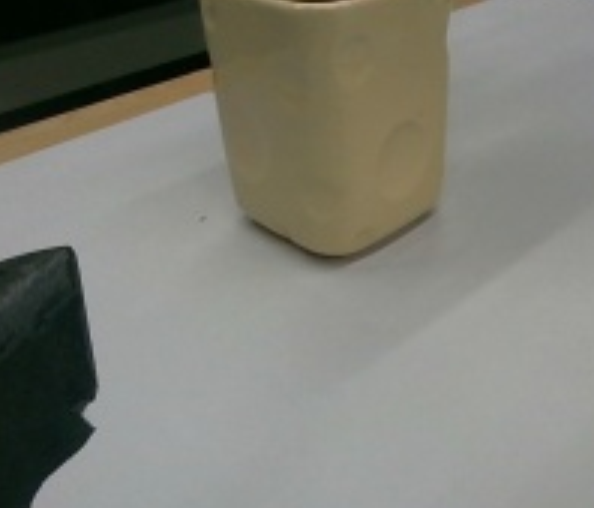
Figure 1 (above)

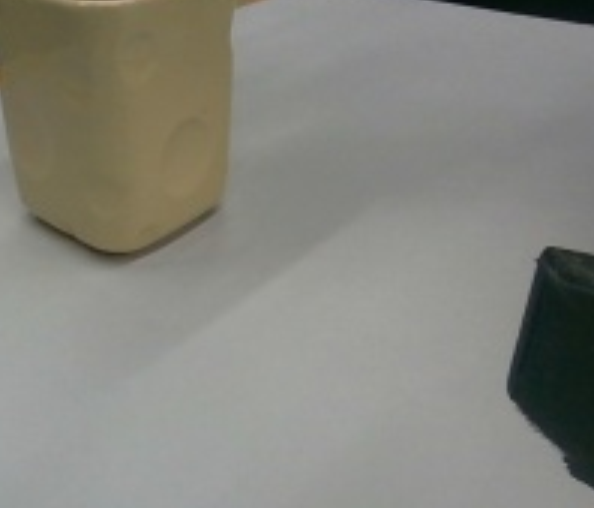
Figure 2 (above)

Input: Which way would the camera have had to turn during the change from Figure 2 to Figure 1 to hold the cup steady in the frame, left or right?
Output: Right.
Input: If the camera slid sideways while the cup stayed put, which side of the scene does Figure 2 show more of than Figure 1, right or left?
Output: Right.
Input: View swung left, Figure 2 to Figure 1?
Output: Yes.
